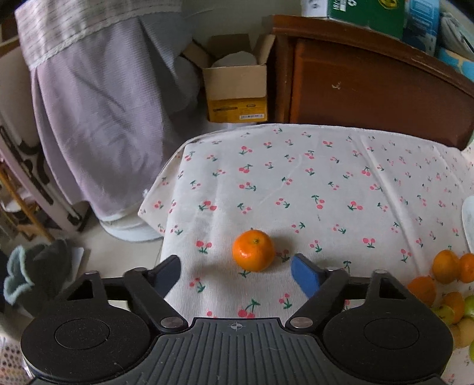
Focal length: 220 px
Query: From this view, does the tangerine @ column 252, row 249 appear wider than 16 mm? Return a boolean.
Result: True
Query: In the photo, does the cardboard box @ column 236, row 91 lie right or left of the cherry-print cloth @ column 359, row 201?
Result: Left
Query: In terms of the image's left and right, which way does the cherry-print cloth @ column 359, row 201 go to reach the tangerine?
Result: Left
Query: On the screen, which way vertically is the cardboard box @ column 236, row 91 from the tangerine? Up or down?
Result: Up
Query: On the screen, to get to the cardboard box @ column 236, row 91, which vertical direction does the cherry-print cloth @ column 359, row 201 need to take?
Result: Up
